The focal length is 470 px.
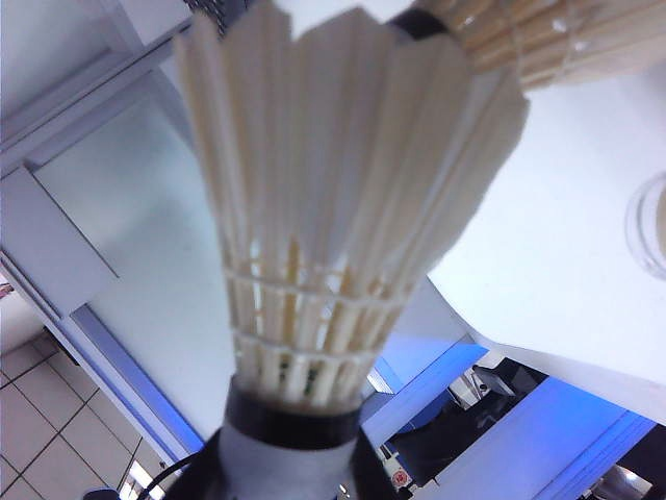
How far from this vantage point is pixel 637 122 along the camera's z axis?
14.7 centimetres

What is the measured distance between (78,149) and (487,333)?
569 mm

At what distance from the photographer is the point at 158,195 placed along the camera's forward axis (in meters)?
0.66

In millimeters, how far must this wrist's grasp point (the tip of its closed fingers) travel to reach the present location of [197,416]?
634

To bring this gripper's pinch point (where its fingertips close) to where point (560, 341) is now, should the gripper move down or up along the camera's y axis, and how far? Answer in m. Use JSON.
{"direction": "down", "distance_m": 0.024}

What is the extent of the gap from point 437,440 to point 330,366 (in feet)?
8.21

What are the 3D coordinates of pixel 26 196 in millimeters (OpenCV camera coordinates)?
(-393, -66, 598)

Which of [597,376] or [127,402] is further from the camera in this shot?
[127,402]

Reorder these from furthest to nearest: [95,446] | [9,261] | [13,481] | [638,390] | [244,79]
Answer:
[95,446], [13,481], [9,261], [638,390], [244,79]

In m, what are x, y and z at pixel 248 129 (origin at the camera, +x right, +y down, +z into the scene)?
(-0.012, -0.016, 0.064)

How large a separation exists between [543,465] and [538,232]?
63.8cm

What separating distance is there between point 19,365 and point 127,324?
2.94 metres

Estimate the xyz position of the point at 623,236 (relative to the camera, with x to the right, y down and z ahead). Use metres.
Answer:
(0.113, -0.005, 0.190)

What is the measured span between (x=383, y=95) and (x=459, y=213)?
0.03 metres

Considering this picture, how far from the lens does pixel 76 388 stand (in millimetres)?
3286

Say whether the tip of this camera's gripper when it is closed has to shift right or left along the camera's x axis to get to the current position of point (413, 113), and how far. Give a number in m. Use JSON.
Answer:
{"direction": "right", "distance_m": 0.019}

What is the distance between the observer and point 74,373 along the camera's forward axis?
3317mm

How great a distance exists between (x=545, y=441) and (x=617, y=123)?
2.406 feet

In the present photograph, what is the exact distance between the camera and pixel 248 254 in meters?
0.07

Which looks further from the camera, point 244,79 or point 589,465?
point 589,465

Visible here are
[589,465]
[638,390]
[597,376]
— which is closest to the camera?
[638,390]

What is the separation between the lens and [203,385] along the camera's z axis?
0.67m

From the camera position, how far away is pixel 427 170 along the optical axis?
67mm

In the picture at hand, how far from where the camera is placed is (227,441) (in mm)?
87

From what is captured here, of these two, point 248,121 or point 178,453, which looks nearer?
point 248,121

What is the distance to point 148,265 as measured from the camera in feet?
2.16

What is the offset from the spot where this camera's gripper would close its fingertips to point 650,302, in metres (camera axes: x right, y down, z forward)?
(0.142, -0.014, 0.107)
